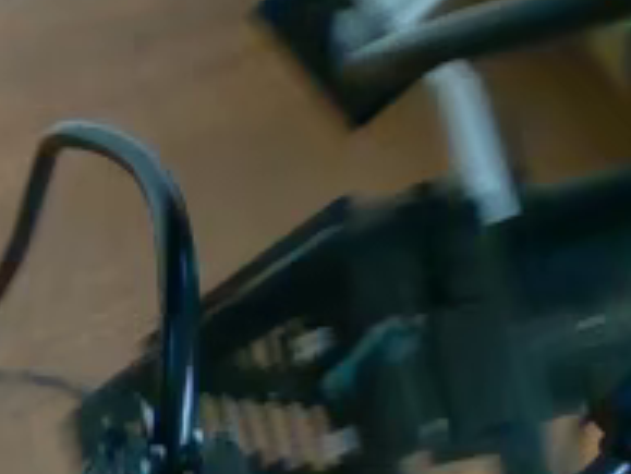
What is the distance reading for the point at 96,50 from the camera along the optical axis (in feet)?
2.313

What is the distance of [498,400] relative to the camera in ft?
0.745

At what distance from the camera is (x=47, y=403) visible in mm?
571

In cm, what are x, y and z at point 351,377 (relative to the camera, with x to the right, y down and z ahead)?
(0.6, 2.8, 22.0)

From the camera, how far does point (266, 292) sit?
0.222 m

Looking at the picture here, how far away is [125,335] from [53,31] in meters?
0.220

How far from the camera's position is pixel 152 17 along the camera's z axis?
0.745 metres

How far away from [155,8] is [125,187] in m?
0.162

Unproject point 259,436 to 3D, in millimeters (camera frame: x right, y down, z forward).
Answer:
(-13, 42, 235)

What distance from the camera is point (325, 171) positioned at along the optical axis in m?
0.760

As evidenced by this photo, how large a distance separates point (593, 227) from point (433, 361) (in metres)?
0.051

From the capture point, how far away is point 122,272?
24.95 inches

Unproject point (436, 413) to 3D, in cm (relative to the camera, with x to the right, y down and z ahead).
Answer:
(2.4, 3.5, 22.6)

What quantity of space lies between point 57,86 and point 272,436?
1.598ft

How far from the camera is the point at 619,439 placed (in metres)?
0.238

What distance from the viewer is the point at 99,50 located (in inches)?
27.82
